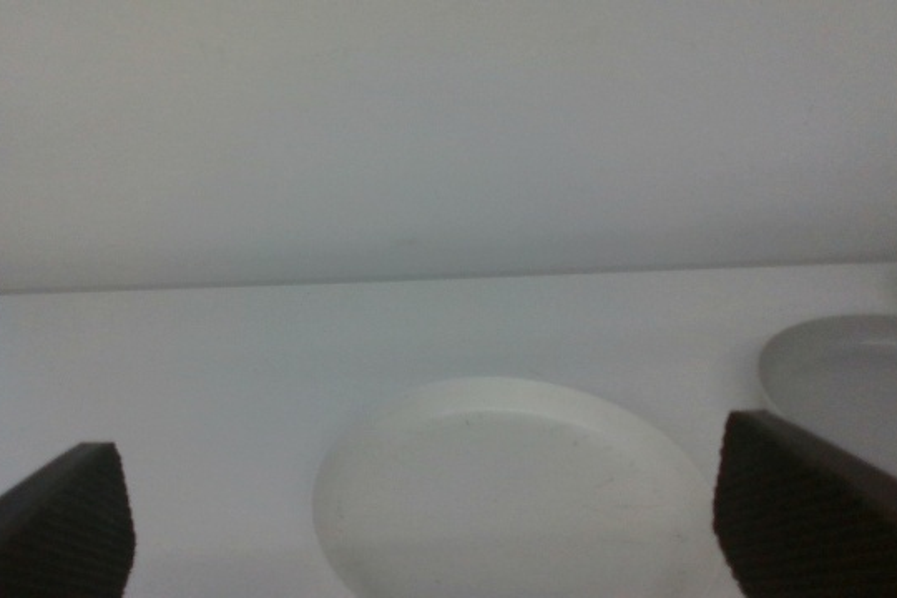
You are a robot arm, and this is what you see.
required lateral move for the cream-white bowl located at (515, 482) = right
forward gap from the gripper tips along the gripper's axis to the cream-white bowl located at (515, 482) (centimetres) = 22
